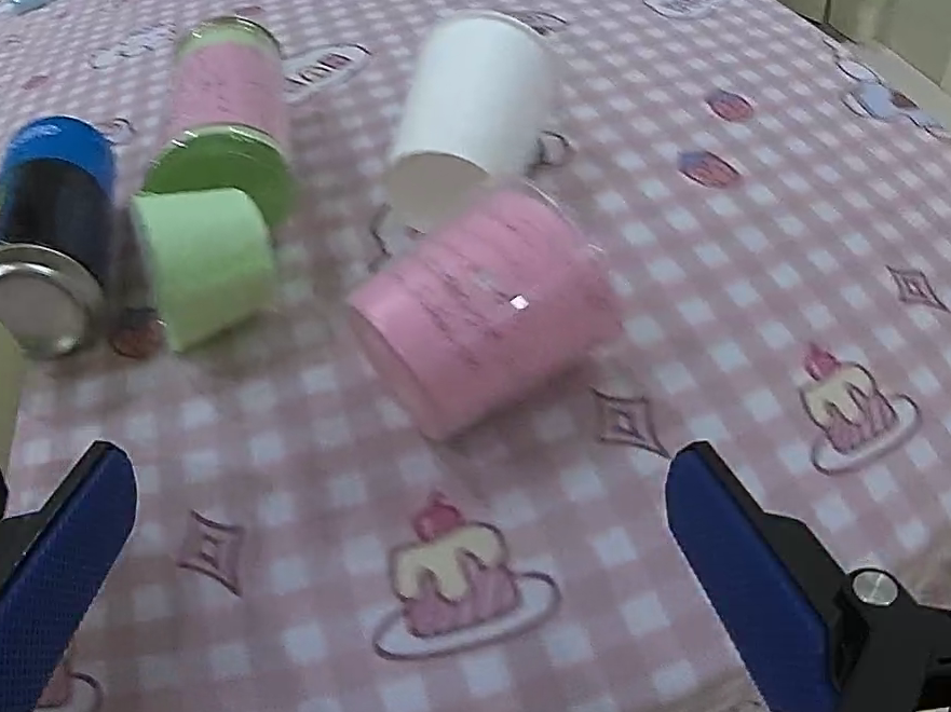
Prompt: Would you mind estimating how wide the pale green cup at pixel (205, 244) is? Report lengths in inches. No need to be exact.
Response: 2 in or so.

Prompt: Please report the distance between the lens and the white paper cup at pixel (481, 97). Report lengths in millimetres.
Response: The camera is 264 mm from the white paper cup at pixel (481, 97).

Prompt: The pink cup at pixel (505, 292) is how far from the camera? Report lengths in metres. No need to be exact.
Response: Looks like 0.19 m.

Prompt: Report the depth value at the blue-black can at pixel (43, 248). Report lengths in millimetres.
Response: Close to 232 mm.

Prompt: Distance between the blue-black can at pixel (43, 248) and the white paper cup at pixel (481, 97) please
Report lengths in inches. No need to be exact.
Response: They're about 7 in apart.

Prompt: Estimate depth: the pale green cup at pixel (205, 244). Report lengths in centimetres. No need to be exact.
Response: That's 23 cm.

